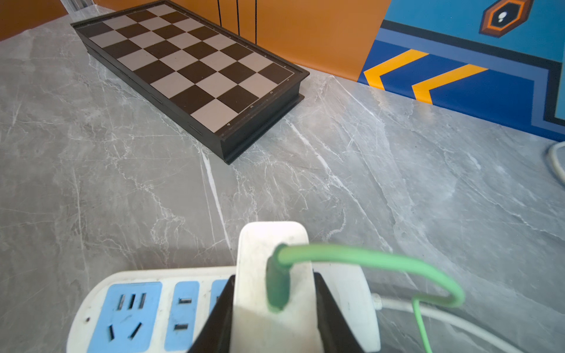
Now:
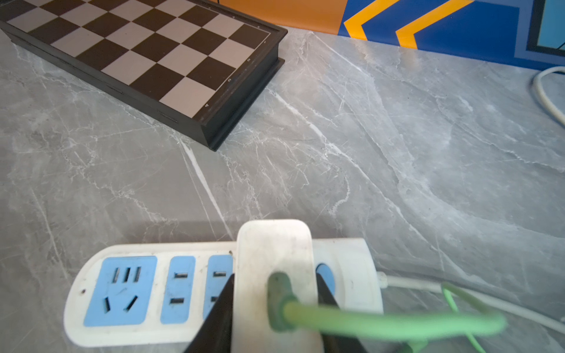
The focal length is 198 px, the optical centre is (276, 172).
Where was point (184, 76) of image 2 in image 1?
[215, 98]
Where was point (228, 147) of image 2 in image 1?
[241, 163]
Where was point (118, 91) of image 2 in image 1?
[159, 101]
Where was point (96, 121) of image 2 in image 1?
[136, 123]
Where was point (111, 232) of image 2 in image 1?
[126, 217]
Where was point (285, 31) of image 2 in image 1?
[307, 73]
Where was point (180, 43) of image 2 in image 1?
[217, 71]
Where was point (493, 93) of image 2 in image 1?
[504, 156]
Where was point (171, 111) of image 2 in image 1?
[198, 124]
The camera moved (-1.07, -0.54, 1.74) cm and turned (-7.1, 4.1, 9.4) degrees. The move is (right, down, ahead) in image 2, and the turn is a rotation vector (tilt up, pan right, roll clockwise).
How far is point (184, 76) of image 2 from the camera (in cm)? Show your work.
Same point in image 1: (215, 98)
Lens distortion: small, but non-square pixels can throw off triangulation
Depth by eye ≈ 19.1 cm
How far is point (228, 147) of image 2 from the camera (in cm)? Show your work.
Same point in image 1: (241, 163)
Lens distortion: small
Corrected for the turn = (241, 163) rotated by (7.1, -4.1, -9.4) degrees = (223, 145)
Shift in x = 223 - 228 = -5 px, too small to triangulate
Depth by eye ≈ 20.2 cm
